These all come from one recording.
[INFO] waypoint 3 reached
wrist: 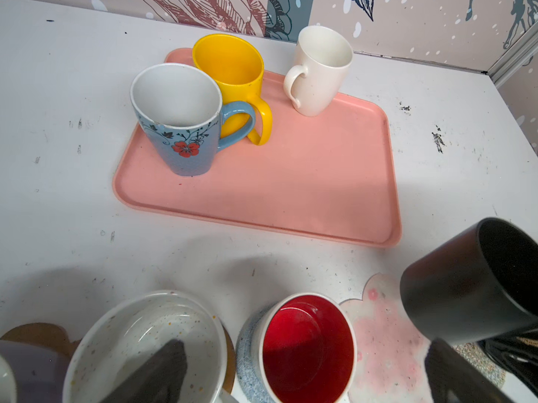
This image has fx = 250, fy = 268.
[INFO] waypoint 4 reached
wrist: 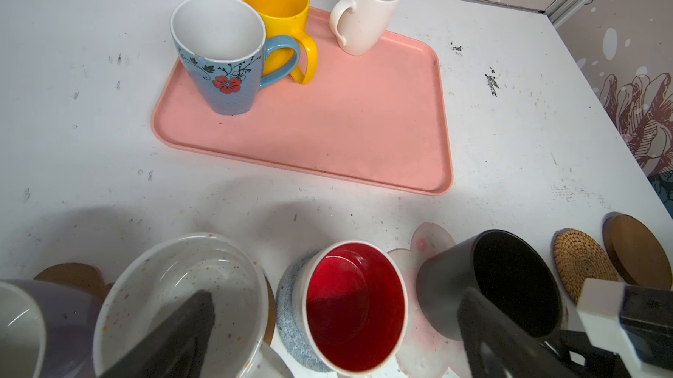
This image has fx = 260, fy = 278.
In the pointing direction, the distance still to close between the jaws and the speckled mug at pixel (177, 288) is 9.0 cm.
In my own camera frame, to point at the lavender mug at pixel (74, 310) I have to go down.
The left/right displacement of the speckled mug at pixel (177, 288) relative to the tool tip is 13.4 cm left.
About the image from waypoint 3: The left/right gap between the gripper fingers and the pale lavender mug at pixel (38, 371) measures 17.8 cm left.
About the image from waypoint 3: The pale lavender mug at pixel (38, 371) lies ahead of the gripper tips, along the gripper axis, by 4.5 cm.
